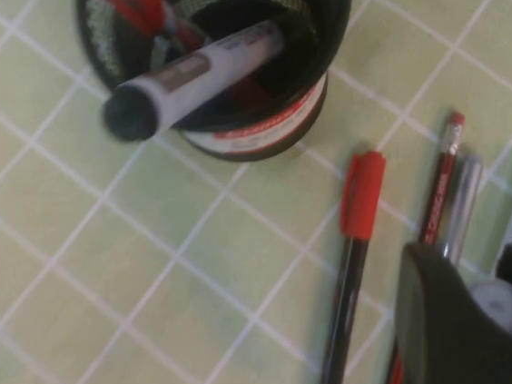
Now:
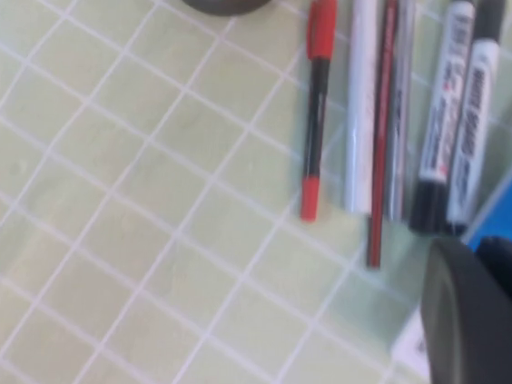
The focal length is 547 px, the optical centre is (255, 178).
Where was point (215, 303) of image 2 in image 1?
out of view
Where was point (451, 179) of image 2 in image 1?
out of view
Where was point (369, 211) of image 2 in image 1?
out of view
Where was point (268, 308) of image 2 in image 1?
out of view
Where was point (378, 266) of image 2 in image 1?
out of view
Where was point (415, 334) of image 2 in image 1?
out of view
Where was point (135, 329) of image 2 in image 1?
out of view
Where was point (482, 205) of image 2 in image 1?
out of view
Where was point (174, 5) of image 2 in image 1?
[172, 141]
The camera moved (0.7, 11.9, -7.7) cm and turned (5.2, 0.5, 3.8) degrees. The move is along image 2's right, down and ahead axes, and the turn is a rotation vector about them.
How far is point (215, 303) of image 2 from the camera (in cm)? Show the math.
Match in image 1: out of view, so can't triangulate
Depth: about 31.8 cm
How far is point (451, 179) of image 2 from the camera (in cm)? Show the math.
Match in image 1: out of view, so can't triangulate
Depth: about 31.1 cm
